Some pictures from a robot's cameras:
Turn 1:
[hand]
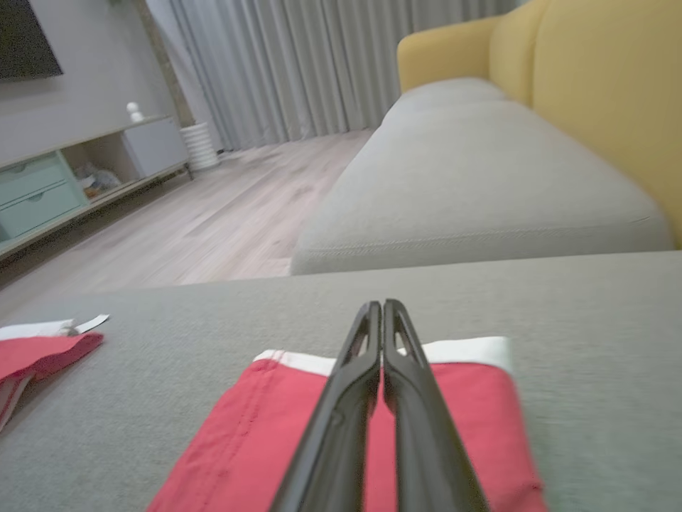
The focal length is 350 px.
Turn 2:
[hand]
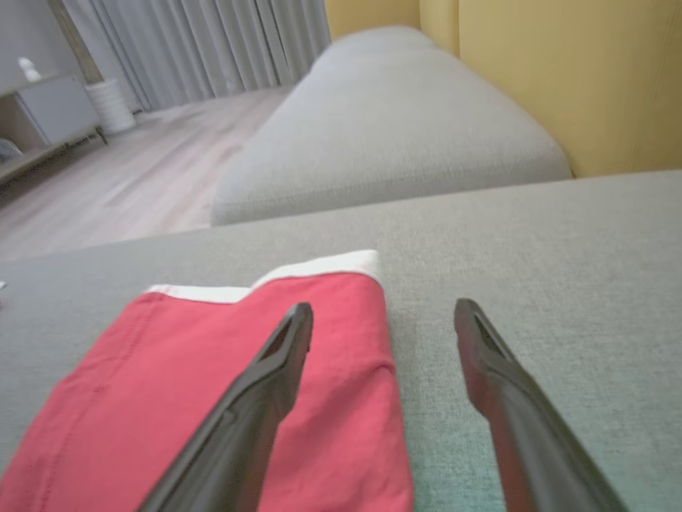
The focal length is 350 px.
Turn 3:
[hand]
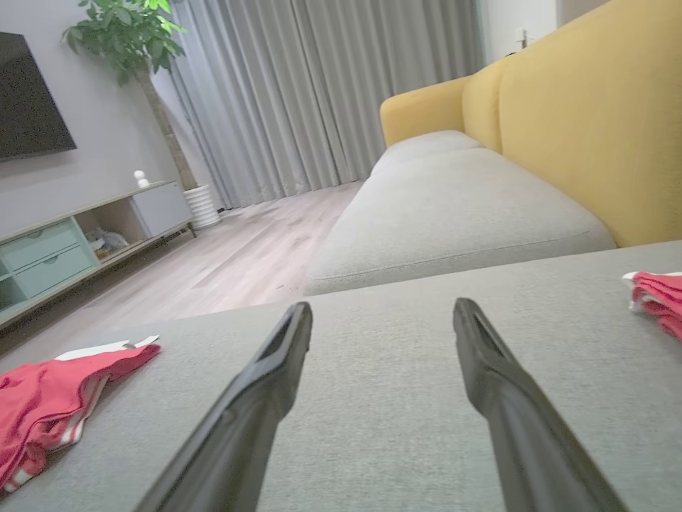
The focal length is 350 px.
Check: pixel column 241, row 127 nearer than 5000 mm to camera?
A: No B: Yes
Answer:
B
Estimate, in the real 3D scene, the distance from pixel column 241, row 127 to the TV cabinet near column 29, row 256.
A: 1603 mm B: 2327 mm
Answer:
B
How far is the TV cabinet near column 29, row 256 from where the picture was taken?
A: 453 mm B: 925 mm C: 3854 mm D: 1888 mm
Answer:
D
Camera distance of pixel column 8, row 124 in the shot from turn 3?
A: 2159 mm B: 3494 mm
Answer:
A
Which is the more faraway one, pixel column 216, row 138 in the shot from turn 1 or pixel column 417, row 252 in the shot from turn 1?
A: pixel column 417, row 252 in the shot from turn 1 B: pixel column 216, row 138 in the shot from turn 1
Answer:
B
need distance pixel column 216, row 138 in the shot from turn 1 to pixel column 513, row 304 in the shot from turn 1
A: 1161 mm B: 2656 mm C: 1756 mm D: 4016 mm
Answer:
D
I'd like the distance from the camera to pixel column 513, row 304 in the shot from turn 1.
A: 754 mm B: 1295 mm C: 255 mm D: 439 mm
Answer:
C
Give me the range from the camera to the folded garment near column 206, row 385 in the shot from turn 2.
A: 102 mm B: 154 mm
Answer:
B
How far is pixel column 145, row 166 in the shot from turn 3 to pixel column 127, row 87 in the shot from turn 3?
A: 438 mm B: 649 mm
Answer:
B
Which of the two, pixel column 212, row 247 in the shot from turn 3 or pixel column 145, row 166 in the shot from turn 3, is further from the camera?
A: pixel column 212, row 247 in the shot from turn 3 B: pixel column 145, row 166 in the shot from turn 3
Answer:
B
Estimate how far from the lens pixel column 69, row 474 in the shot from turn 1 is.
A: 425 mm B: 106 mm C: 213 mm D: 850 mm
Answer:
C
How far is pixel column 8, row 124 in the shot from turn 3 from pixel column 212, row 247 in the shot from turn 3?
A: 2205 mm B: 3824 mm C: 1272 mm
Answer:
C
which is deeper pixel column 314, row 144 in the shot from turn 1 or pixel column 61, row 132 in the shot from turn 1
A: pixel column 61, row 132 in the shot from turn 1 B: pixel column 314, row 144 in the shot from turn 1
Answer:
B
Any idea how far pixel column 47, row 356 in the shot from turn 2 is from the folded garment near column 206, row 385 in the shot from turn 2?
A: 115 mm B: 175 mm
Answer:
B
